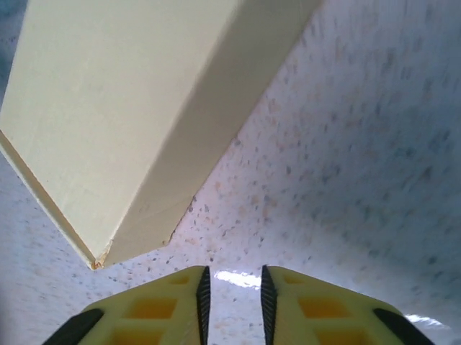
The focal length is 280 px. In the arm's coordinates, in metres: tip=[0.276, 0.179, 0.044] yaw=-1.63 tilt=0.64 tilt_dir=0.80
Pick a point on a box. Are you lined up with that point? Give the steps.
Box: pixel (130, 95)
Spot straight below the gripper: (274, 250)
Gap right in the picture: about -0.037 m
Gap up in the picture: about 0.063 m
Picture right, in the arm's axes = (cos(yaw), sin(yaw)) = (cos(-1.63), sin(-1.63)) = (-0.059, -0.998)
Picture up, in the arm's axes = (-sin(yaw), cos(yaw)) = (0.998, -0.059)
Move = gap right * picture right + gap up * picture up = -0.037 * (-0.059, -0.998) + 0.063 * (0.998, -0.059) = (0.065, 0.033) m
Goal = tip + move = (0.276, 0.179) + (0.065, 0.033) = (0.341, 0.212) m
Length of the move = sqrt(0.065^2 + 0.033^2) = 0.073 m
Lined up (within 0.02 m)? 0.073 >= 0.02, so no
